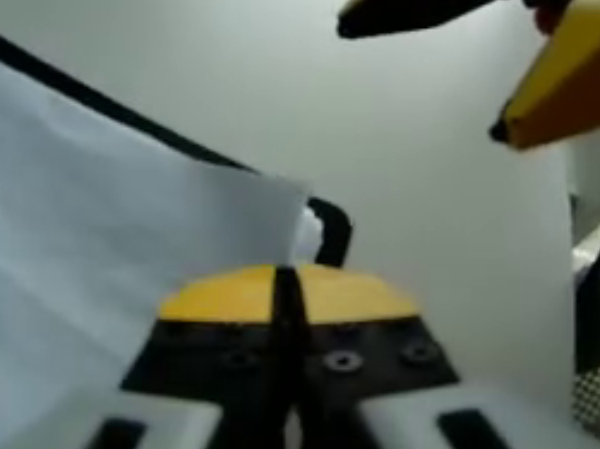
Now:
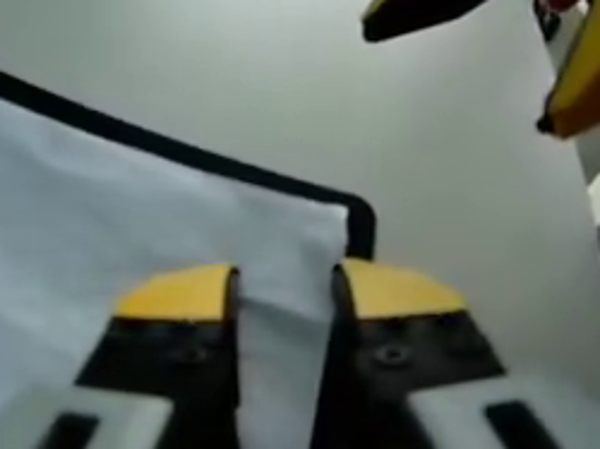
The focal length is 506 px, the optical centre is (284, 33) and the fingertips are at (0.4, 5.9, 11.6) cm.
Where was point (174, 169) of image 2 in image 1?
[173, 160]
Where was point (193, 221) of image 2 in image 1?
[188, 213]
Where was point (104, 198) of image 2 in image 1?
[113, 179]
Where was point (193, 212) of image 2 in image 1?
[186, 203]
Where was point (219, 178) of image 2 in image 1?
[213, 175]
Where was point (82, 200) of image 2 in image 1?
[96, 180]
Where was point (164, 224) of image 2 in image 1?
[164, 212]
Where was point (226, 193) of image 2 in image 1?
[213, 188]
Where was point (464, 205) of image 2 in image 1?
[444, 226]
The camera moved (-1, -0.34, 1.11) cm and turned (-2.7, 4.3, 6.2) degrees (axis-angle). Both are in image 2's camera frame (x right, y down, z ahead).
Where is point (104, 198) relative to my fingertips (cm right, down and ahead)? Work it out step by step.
Same point in image 1: (113, 179)
Lens distortion: too large to triangulate
Depth ≈ 13.3 cm
Right of the camera ≈ -5.2 cm
Down from the camera ≈ 4.7 cm
Offset = (right, down, depth) - fingertips = (-5.2, 4.7, 13.3) - (0.4, 5.9, 11.6) = (-5.6, -1.2, 1.7) cm
Between the fingers? no
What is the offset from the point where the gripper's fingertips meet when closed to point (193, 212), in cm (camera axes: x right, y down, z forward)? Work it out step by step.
Same point in image 1: (186, 203)
Lens distortion: small
With the camera's turn undone = (186, 203) rotated by (2.7, -4.3, -6.2) degrees = (166, 191)
Shift in x = 166 - 193 = -27 px
Pixels from centre = 166 - 284 = -118 px
Depth = (focal length * move right - pixels from centre * move ahead) / shift = (506 * (-1) - (-118) * 1.11) / (-27) = (-506 - (-130.98)) / (-27) = -375.02 / (-27) = 13.9 cm
Right of the camera ≈ -2.6 cm
Down from the camera ≈ 5.2 cm
Offset = (right, down, depth) - fingertips = (-2.6, 5.2, 13.9) - (0.4, 5.9, 11.6) = (-3.0, -0.7, 2.3) cm
Between the fingers? no
